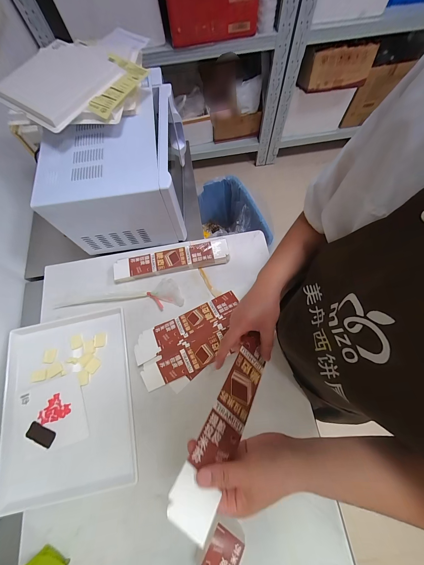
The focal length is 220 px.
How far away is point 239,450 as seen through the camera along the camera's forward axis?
302 millimetres

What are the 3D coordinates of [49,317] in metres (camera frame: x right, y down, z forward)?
(-0.478, 0.102, 0.661)

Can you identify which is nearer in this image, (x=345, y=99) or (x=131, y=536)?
(x=131, y=536)

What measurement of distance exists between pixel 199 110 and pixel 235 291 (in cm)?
127.2

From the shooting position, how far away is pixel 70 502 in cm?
51.5

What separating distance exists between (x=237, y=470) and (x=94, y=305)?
1.880 feet

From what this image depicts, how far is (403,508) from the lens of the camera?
24.6 cm

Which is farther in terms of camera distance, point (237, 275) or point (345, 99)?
point (345, 99)

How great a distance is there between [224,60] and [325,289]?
3.943ft

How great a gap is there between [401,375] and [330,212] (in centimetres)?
21.6

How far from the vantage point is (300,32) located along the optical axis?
994mm

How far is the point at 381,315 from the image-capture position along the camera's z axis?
10.11 inches

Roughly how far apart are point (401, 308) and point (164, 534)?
658 millimetres

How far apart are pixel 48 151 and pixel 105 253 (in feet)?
0.972

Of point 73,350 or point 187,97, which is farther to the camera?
point 187,97

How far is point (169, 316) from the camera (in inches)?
25.79

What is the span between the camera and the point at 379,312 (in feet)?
0.847

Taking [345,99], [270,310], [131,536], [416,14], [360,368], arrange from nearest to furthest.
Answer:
[360,368] < [270,310] < [131,536] < [416,14] < [345,99]

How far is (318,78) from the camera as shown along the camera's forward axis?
3.829 ft

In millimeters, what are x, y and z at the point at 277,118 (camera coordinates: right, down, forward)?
(402, -997, 1369)

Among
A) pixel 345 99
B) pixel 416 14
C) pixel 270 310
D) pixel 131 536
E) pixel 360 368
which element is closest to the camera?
pixel 360 368

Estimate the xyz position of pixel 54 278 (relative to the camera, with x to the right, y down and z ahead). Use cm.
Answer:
(-50.2, -1.4, 71.4)

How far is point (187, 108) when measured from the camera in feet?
4.258
